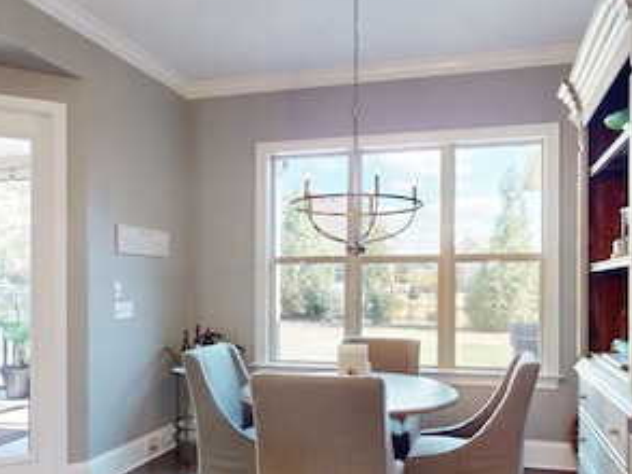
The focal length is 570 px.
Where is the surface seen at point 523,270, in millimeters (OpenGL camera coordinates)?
(1509, -251, -4093)

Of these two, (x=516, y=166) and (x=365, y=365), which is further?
(x=516, y=166)

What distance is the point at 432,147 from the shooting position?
434 centimetres

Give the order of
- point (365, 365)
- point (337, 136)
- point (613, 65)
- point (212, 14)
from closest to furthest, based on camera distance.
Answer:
point (613, 65) → point (365, 365) → point (212, 14) → point (337, 136)

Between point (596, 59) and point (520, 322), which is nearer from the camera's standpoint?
point (596, 59)

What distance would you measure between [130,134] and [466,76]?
2.44 m

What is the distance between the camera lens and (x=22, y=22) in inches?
128

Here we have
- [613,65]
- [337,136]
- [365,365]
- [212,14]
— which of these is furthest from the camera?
[337,136]

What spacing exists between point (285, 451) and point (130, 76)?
119 inches

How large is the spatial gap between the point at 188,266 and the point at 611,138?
3.23m

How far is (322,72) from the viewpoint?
447 centimetres

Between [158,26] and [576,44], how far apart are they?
2746mm

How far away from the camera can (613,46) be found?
2.38 m

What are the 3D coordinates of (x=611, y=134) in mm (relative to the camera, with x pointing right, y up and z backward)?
(1620, 551, -3129)

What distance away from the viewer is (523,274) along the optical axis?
409 cm

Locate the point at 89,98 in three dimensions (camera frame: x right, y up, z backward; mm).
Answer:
(-1417, 860, -3737)

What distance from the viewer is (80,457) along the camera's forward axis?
11.6 ft

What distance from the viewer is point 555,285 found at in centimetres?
393

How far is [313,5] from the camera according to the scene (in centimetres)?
345

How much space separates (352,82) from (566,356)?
2551mm

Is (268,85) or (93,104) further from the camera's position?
(268,85)

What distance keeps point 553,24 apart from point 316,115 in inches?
69.9

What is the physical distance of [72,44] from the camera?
3.61 meters
